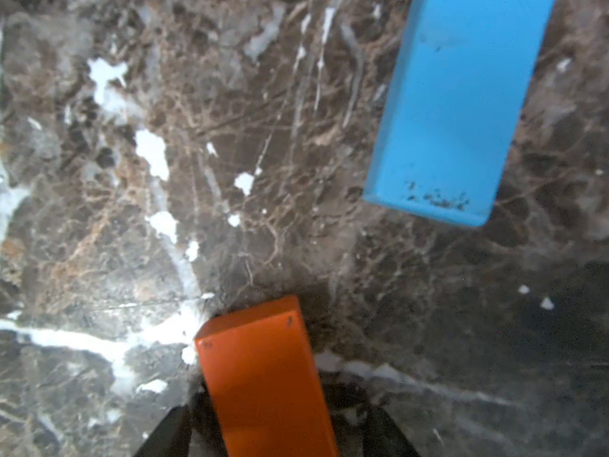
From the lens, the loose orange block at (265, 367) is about 8.0 centimetres away.
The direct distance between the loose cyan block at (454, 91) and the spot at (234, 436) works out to 9.9 centimetres.
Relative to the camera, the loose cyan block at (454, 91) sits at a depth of 7.9 centimetres.
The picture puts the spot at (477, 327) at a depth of 9.8 centimetres.
